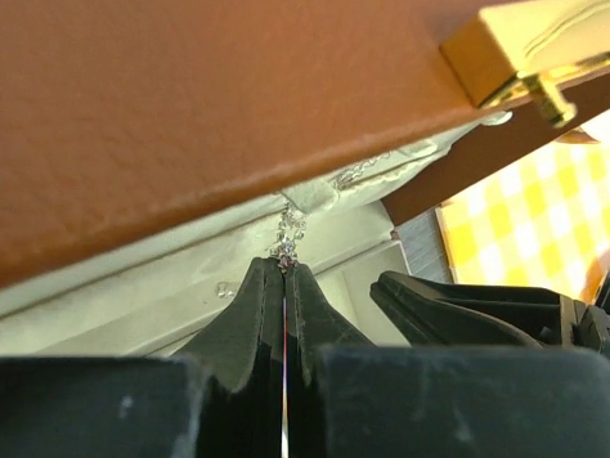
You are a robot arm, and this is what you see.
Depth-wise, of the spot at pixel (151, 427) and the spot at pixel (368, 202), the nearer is the spot at pixel (151, 427).
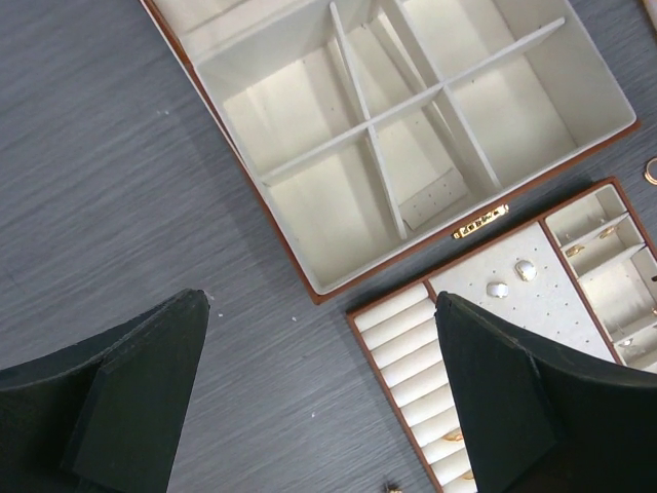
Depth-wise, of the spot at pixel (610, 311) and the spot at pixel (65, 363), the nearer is the spot at pixel (65, 363).
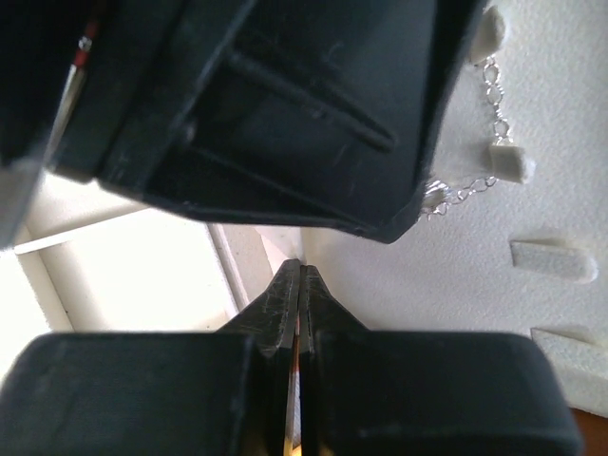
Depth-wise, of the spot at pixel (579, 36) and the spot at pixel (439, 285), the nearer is the spot at pixel (579, 36).
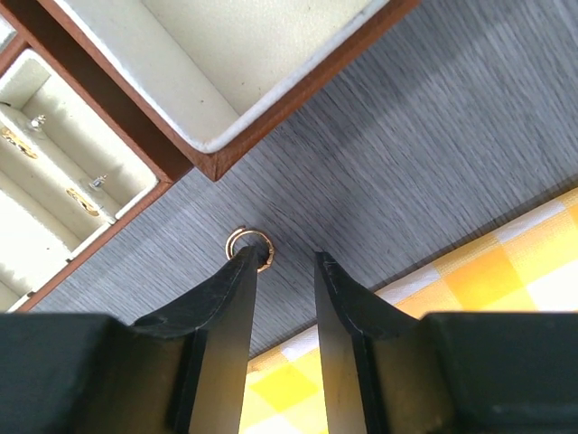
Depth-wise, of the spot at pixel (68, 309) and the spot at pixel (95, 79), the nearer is the spot at pixel (95, 79).
